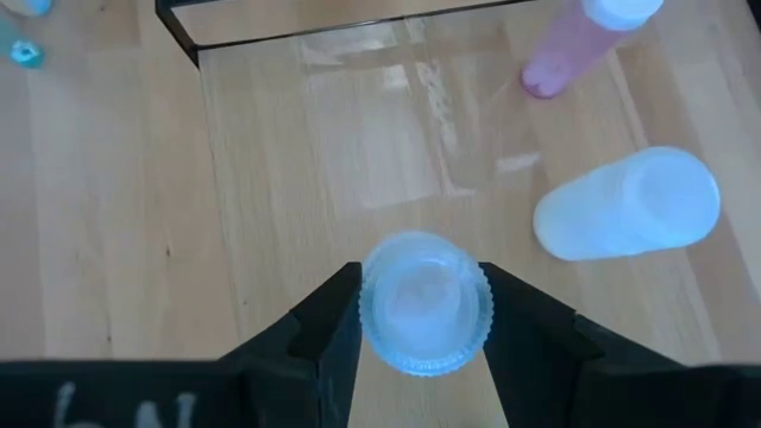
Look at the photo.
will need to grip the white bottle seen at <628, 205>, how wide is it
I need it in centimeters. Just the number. 3.2
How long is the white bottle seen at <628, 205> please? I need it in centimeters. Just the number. 6.4
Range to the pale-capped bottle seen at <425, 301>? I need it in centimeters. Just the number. 8.8
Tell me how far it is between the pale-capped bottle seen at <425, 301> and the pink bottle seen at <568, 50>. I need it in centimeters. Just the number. 12.4
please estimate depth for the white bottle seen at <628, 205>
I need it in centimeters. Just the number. 11.7
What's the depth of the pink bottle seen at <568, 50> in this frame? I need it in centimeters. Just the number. 15.2
